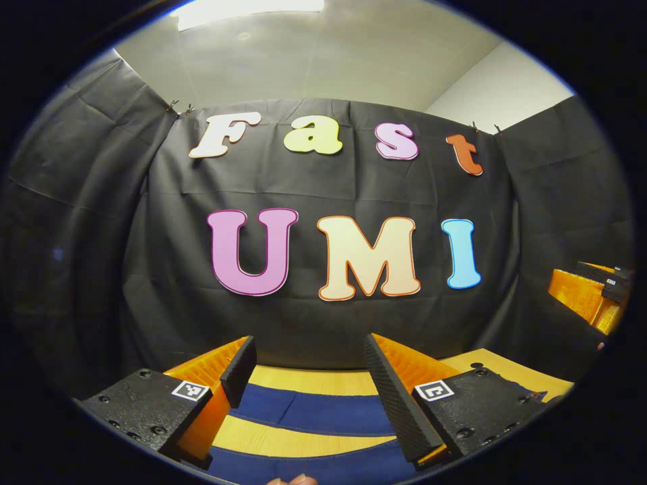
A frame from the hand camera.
### how far is the point at (158, 227) from the point at (212, 172) in real life
Use cm.
30.3 cm

### Tell me how far into the scene the point at (212, 172) sits, measured from the camera. Use cm.
63.3 cm

### From the camera, how far is the point at (304, 273) (cm)?
61.2 cm

### Please tell me the depth of the point at (273, 120) as seen from the camera. Use cm.
68.6 cm

### Depth reading at the point at (416, 290) (cm)?
61.6 cm

### Depth reading at the point at (158, 227) (cm)?
61.1 cm

